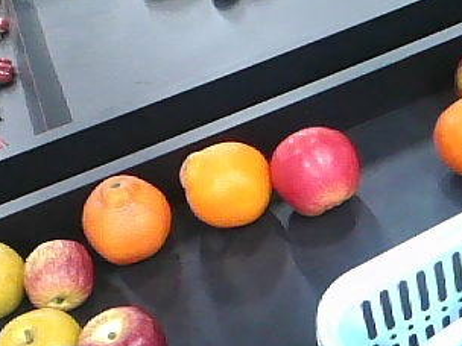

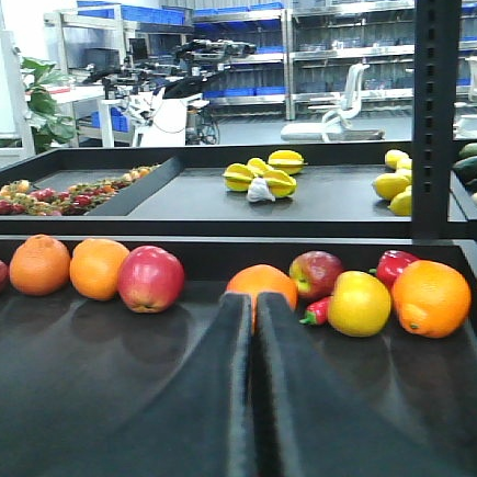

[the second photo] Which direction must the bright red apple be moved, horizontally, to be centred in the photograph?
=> right
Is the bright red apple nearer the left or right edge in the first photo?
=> right
